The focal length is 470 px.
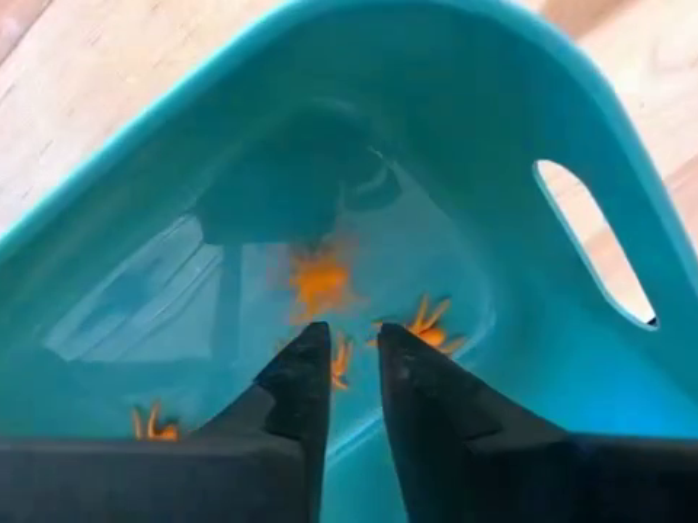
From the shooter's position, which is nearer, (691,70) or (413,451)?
(413,451)

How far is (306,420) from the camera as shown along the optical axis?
64mm

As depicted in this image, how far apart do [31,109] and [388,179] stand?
3.99 inches

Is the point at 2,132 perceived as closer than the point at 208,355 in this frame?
Yes

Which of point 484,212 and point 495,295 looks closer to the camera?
point 484,212

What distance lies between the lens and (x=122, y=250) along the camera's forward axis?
0.14 meters

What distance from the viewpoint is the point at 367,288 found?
0.16m

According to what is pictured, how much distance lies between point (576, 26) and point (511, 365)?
0.11 m

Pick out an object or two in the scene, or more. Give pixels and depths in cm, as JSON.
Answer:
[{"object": "teal tray", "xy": [604, 173], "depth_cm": 7.7}]

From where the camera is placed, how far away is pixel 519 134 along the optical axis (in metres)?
0.09

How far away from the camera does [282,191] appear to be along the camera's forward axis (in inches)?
5.48

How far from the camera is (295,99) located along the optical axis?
12.6cm

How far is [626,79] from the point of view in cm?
15.2

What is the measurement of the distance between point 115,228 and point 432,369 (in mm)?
99

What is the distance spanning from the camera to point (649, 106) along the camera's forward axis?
0.16 metres

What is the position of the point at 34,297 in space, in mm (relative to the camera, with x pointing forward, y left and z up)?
(131, 92, -10)

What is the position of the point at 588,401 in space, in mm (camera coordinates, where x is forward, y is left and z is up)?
(136, -67, -40)

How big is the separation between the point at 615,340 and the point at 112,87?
14.6 cm
